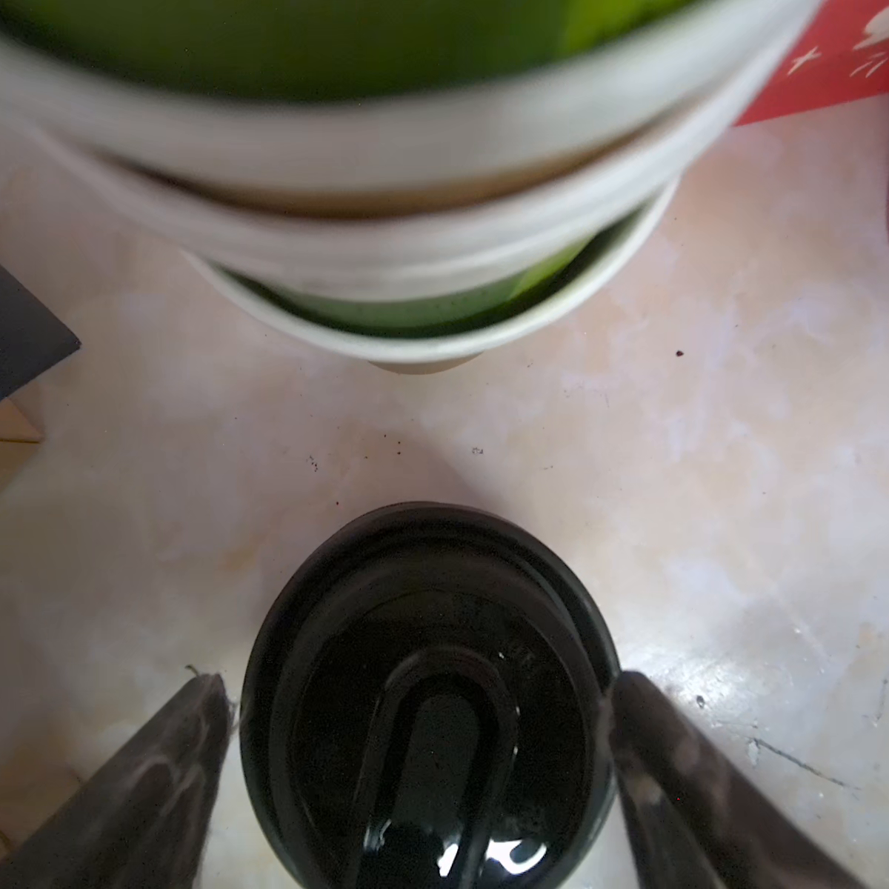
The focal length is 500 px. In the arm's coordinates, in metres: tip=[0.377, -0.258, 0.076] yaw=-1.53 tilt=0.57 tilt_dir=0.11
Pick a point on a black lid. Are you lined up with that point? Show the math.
Black lid: pixel (430, 674)
Going straight down, the gripper lands at: (408, 694)
Gap right in the image ≈ 0.005 m
Gap up in the image ≈ 0.004 m
Image right, in the arm's axes = (cos(yaw), sin(yaw)) = (cos(-1.53), sin(-1.53)) = (0.041, -0.999)
Image up, in the arm's axes = (-sin(yaw), cos(yaw)) = (0.999, 0.041)
Move = gap right × image right + gap up × image up = 0.005 × (0.041, -0.999) + 0.004 × (0.999, 0.041) = (0.004, -0.005) m
New position = tip + move = (0.377, -0.258) + (0.004, -0.005) = (0.381, -0.263) m
Length of the move = √(0.004² + (-0.005)²) = 0.006 m
Lined up (within 0.02 m)? 0.006 < 0.02, so yes
